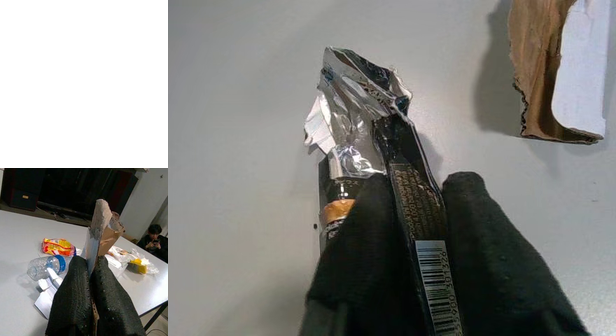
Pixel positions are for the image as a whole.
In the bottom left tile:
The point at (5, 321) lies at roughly 222 mm from the camera.
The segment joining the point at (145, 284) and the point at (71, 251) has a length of 316 mm.
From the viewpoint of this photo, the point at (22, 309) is 255 mm away.
